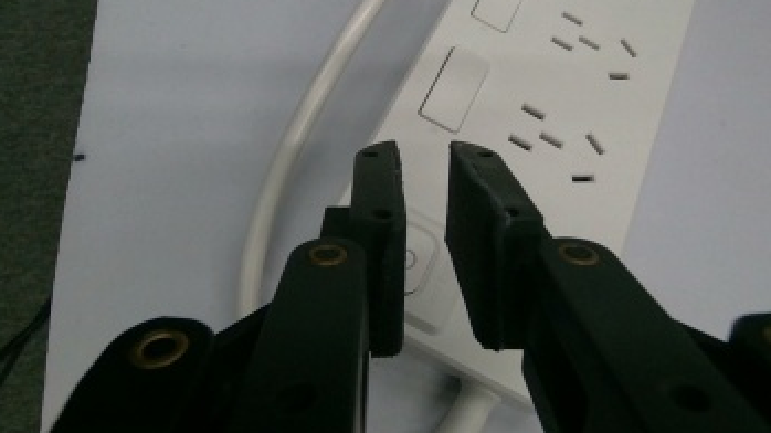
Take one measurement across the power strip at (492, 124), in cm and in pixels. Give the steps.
Actual size ≈ 8.4 cm
Endpoints: (397, 97), (643, 169)
Size in pixels = √((643 - 397)² + (169 - 97)²) = 256 px
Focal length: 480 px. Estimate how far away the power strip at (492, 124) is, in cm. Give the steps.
Depth = focal length × actual size / size in pixels = 480 × 8.4 / 256 = 15.8 cm
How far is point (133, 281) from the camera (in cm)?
14.3
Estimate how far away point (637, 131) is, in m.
0.162
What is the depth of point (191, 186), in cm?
15.5
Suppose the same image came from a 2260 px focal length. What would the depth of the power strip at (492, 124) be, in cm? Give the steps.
Depth = focal length × actual size / size in pixels = 2260 × 8.4 / 256 = 74.2 cm
